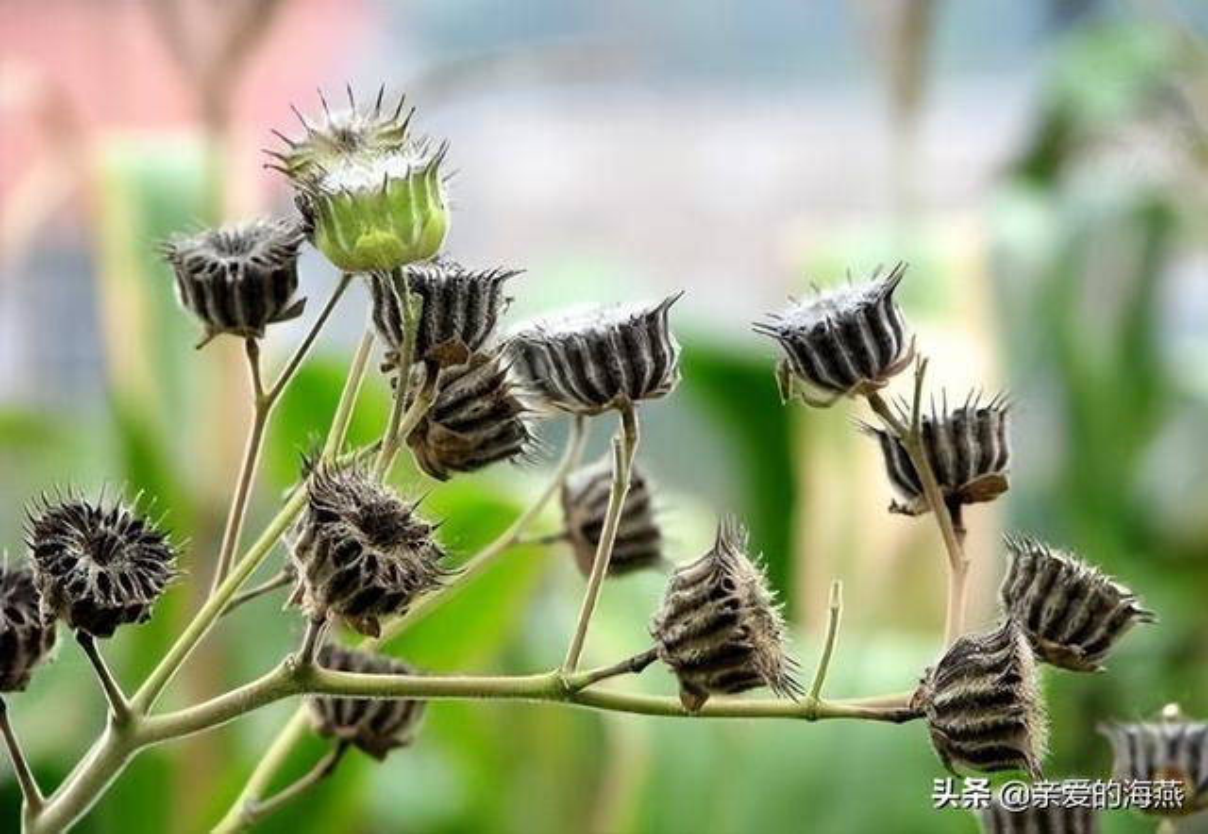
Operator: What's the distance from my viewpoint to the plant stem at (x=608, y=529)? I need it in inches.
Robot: About 12.9 in from the camera.
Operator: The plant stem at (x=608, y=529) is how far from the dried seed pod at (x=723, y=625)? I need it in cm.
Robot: They're about 2.3 cm apart.
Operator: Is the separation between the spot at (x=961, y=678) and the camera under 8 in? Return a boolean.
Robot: False
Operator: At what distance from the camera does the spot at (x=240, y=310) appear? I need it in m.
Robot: About 0.333 m from the camera.
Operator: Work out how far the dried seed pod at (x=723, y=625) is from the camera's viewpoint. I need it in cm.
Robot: Around 31.0 cm.
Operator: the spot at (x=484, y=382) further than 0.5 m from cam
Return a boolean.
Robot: False
